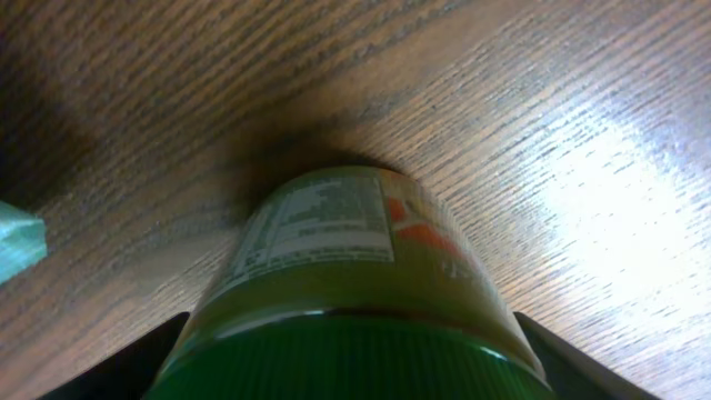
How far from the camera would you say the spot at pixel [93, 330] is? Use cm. Roughly 12.3 centimetres
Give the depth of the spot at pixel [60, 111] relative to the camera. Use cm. Roughly 9.4 centimetres
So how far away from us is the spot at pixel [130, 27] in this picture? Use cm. Roughly 8.6 centimetres
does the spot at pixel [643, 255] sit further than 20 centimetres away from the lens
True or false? False
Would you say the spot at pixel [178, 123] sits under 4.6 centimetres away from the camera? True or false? False
